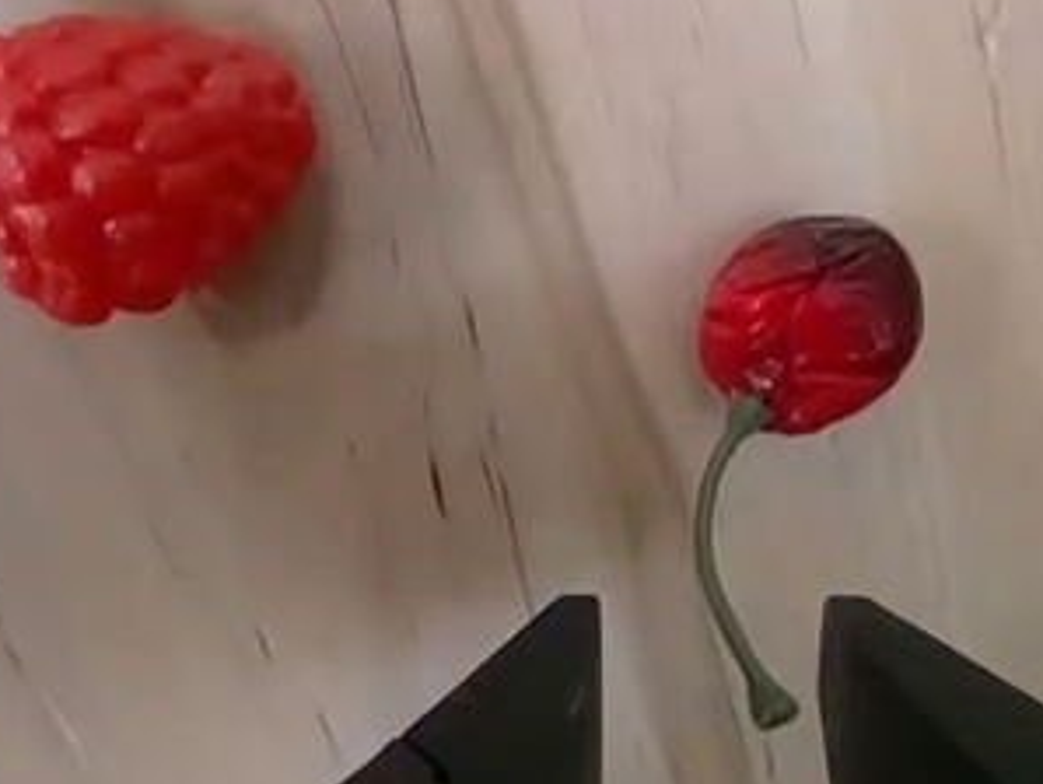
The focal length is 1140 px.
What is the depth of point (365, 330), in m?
0.109
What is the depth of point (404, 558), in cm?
11.6
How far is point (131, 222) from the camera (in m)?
0.082
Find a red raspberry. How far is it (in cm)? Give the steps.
Position in the image: (124, 127)
Endpoints: (85, 16), (177, 291)
Size in pixels = sqrt((177 - 85)**2 + (291 - 16)**2) = 290 px
Physical size ~ 2.1 cm
Depth = focal length * physical size / size in pixels = 1140 * 2.1 / 290 = 8.3 cm
